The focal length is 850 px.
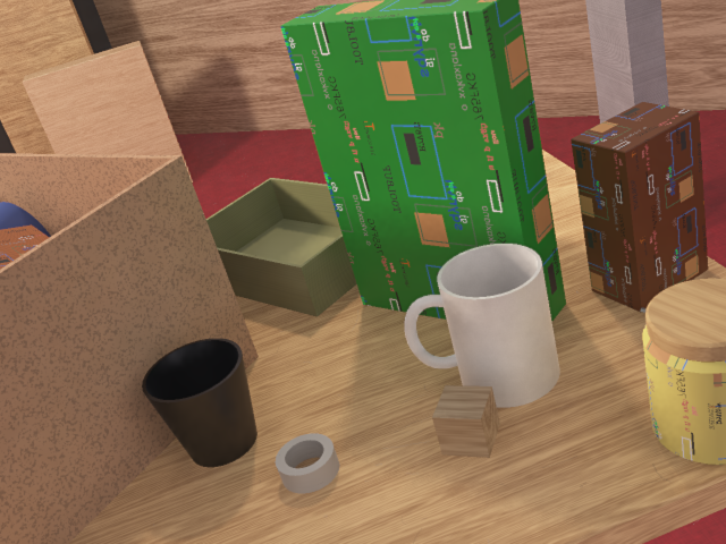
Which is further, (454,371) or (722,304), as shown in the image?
(454,371)

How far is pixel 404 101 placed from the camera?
0.705 metres

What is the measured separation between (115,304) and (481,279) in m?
0.304

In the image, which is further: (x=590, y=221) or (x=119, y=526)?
(x=590, y=221)

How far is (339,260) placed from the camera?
897mm

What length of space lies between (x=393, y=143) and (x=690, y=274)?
0.976ft

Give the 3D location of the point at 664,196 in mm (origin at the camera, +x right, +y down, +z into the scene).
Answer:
(256, -64, 716)

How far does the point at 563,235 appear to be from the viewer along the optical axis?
35.57 inches

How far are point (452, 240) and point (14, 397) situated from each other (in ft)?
1.243

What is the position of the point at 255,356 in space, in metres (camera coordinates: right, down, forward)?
(-0.106, 0.084, 0.844)

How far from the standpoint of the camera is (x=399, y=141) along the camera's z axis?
0.732 meters

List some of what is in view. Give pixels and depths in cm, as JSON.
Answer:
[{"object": "box", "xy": [642, 202], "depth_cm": 70.4}, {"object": "block", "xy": [466, 421], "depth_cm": 63.0}, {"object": "mug", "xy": [495, 325], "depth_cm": 64.8}, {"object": "cup", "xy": [212, 413], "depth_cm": 68.0}]

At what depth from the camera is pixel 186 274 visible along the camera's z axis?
2.490 ft

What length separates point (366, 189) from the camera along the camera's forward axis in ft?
2.584

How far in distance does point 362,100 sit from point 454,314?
207 mm

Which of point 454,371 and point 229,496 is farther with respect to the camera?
point 454,371

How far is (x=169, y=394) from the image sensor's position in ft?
2.396

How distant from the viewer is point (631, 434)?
2.053 ft
